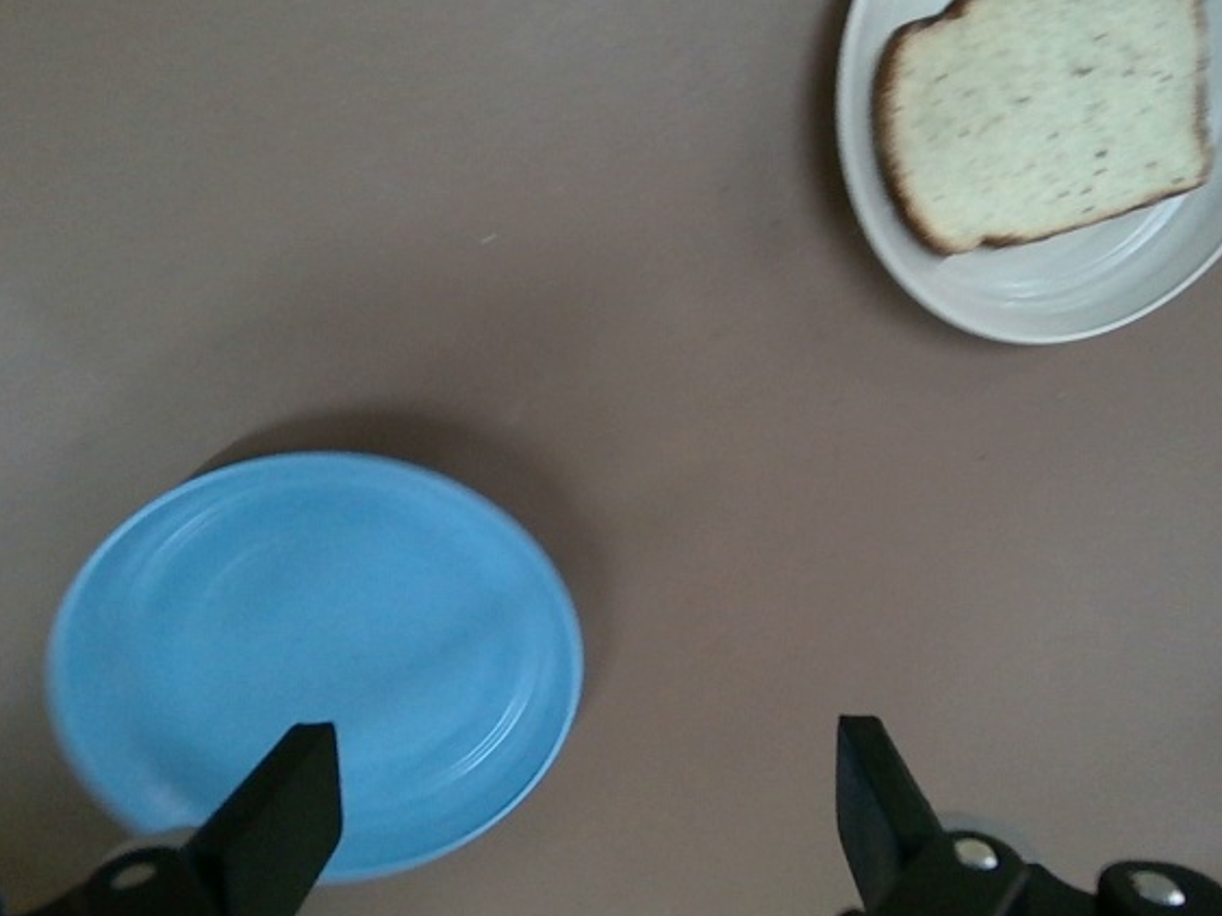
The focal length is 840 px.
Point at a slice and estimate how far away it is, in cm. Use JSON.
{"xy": [1042, 107], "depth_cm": 32.7}
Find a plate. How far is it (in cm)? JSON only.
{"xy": [348, 589], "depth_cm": 33.9}
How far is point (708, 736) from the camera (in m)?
0.41
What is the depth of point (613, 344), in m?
0.34
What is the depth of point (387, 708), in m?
0.36
